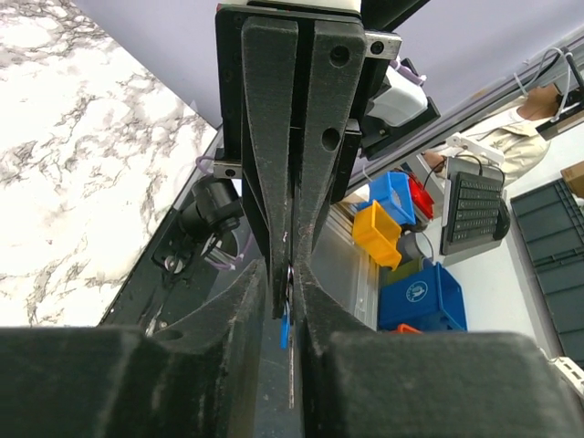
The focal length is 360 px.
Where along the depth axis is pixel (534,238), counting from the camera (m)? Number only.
2.3

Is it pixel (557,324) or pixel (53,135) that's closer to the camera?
pixel (53,135)

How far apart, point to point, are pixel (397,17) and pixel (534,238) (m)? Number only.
2.5

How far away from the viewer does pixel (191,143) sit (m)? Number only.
0.7

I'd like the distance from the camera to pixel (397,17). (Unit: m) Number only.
0.2

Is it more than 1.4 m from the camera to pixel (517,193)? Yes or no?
Yes.

